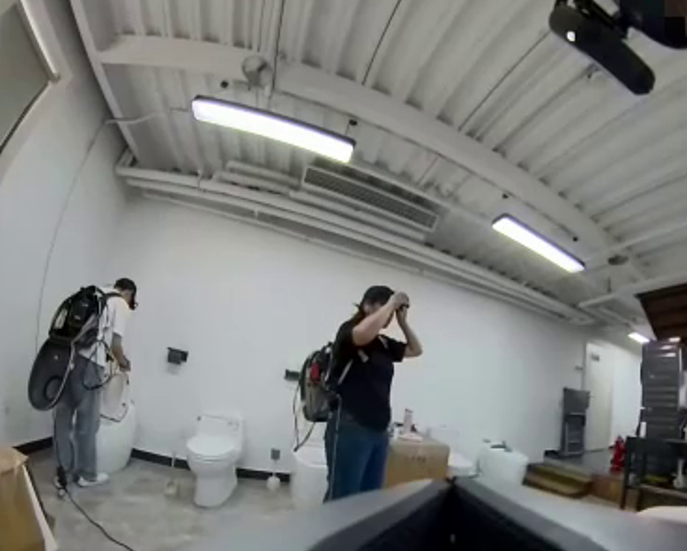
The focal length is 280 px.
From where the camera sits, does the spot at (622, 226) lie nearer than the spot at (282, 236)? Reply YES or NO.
YES
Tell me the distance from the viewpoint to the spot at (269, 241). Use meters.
3.08
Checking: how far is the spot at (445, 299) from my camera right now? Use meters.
3.19
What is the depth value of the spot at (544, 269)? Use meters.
2.96
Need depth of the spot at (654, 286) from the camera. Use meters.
1.90
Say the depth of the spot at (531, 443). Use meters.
2.73
